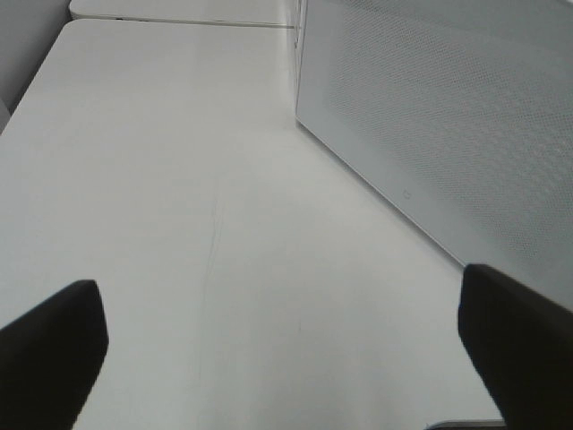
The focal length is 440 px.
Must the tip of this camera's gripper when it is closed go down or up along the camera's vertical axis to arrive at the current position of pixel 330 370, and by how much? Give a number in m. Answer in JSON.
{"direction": "down", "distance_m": 0.107}

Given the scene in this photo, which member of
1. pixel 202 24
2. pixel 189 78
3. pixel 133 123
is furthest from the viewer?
pixel 202 24

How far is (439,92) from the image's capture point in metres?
0.353

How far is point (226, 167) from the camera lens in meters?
0.493

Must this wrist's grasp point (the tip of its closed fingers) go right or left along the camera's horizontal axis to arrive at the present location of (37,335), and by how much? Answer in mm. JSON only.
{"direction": "left", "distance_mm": 50}

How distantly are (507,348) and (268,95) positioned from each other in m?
0.515

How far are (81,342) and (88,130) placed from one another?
46.5 centimetres

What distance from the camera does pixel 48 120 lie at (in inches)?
20.77

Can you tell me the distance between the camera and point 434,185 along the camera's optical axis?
0.400 meters

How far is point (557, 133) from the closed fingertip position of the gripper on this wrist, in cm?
25.5

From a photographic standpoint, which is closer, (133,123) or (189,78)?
(133,123)

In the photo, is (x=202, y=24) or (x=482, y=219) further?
(x=202, y=24)

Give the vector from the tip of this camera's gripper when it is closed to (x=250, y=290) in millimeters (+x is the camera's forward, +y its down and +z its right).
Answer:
(273, 53, -31)

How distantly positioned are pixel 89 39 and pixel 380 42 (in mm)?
460

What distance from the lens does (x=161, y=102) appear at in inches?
22.08

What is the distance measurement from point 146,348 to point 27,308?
0.359 feet

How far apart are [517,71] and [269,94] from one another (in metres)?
0.341

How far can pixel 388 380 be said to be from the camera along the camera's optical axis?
13.77 inches

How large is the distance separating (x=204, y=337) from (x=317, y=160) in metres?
0.236

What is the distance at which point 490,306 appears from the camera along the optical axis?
10.6 centimetres

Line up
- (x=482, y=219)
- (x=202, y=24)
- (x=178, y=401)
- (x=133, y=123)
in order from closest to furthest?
1. (x=178, y=401)
2. (x=482, y=219)
3. (x=133, y=123)
4. (x=202, y=24)

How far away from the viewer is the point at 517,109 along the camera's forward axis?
30.5 cm

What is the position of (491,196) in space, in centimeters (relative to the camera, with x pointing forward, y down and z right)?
(35.2, 0.1, 16.4)

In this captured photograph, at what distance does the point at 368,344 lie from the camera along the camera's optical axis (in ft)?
1.208

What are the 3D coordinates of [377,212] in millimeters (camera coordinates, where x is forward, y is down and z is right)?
(461, 18, 97)

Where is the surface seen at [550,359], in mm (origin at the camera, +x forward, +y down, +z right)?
(86, 32, 51)

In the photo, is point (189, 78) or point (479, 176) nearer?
point (479, 176)
